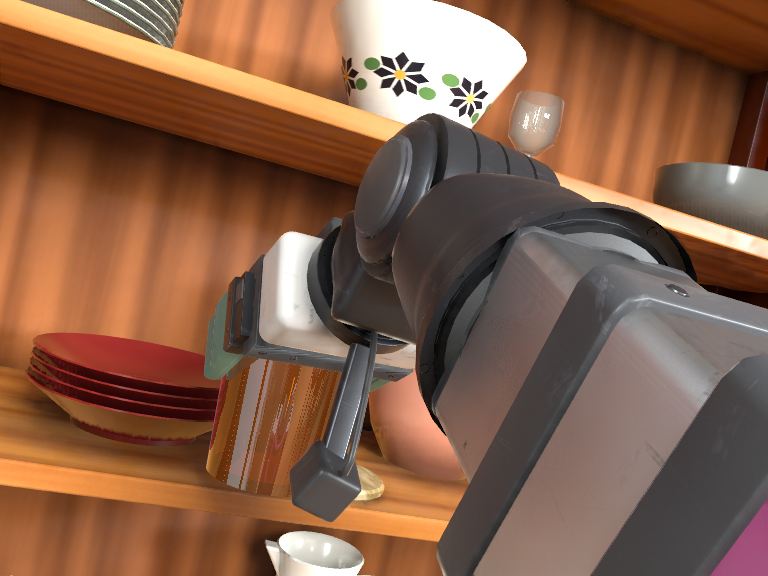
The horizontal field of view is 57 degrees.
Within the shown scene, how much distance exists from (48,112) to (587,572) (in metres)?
0.652

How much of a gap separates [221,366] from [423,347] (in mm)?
223

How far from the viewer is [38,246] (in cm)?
65.0

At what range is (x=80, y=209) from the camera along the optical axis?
0.658 meters

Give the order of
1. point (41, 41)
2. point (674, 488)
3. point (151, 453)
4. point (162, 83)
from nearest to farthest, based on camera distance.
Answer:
point (674, 488) → point (41, 41) → point (162, 83) → point (151, 453)

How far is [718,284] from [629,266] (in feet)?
2.290

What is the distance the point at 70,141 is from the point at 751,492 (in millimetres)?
672

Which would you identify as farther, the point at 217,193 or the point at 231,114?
the point at 217,193

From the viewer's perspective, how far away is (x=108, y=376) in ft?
1.557

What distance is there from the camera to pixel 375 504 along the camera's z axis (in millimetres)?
506

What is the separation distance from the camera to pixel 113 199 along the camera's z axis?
0.666 m

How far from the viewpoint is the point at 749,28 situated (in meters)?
0.747

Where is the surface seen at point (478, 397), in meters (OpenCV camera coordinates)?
(0.026, 0.030, 0.194)

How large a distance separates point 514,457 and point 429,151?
147 millimetres

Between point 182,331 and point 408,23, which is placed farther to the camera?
point 182,331

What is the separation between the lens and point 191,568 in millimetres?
711

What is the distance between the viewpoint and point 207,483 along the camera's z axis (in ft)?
1.523

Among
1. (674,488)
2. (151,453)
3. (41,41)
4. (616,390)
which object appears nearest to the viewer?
(674,488)

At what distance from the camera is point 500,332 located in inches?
7.54

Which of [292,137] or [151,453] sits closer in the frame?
[151,453]

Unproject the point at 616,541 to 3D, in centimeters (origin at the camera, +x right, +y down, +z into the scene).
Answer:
(3.6, 3.9, 11.0)

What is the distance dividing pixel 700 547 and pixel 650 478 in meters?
0.025

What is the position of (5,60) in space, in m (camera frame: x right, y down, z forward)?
(-0.272, -0.164, 0.512)
